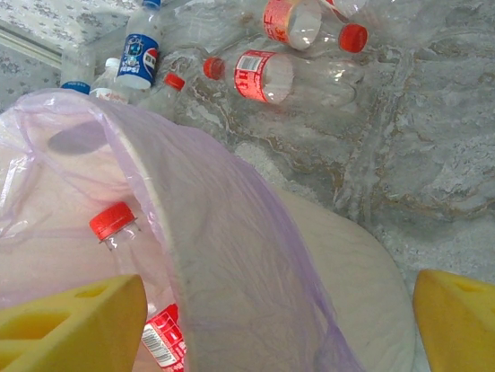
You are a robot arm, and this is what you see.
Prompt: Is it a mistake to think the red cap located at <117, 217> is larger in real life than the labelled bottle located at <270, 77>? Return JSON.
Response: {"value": "yes"}

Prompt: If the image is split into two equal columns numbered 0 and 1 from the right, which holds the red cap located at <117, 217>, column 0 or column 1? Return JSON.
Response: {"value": "column 1"}

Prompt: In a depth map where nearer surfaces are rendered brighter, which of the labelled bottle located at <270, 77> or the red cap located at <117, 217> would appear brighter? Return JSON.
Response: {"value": "the red cap"}

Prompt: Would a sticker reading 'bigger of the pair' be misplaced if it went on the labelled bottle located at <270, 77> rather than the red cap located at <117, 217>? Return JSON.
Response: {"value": "no"}

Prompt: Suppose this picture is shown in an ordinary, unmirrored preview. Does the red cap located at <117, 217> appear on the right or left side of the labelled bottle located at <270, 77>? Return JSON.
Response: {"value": "left"}

